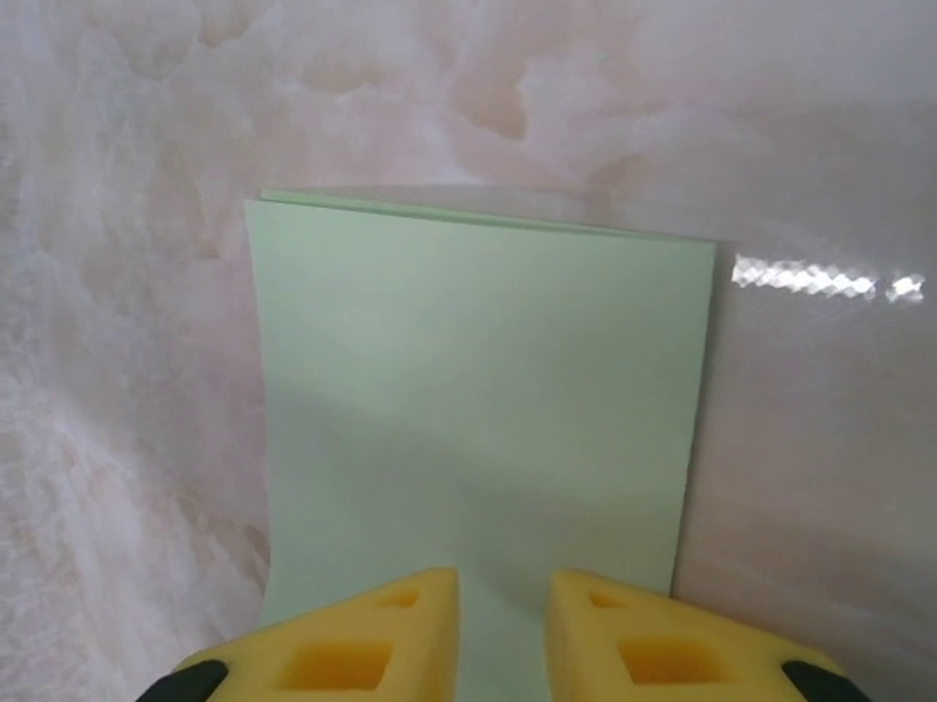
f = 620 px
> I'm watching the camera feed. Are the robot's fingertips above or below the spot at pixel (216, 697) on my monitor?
above
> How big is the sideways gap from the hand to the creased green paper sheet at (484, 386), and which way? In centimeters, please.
0.4 cm left
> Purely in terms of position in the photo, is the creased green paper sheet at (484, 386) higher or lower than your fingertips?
higher
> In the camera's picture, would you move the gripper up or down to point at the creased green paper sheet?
up
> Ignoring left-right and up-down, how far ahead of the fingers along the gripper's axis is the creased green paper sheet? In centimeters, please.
1.4 cm
